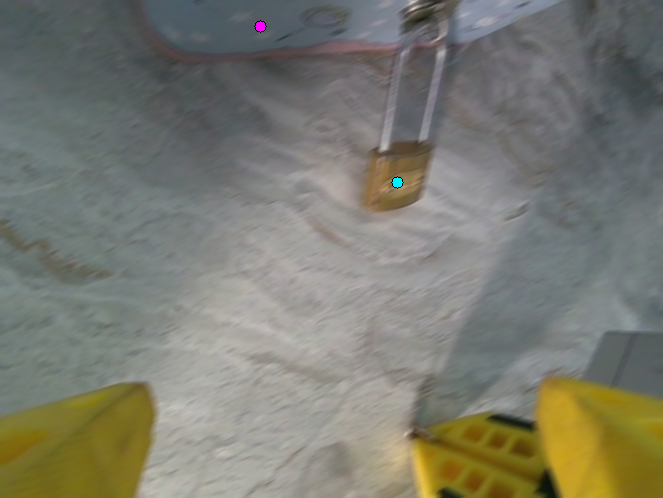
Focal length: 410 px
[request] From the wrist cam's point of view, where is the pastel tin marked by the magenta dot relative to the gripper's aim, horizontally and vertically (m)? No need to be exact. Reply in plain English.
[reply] Needs 0.02 metres left and 0.08 metres up to point at the pastel tin marked by the magenta dot.
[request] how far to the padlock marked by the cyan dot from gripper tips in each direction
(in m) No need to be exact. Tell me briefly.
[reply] Approximately 0.02 metres right, 0.02 metres up and 0.10 metres forward.
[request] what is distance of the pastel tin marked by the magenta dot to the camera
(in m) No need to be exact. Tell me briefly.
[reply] 0.12 metres or so.
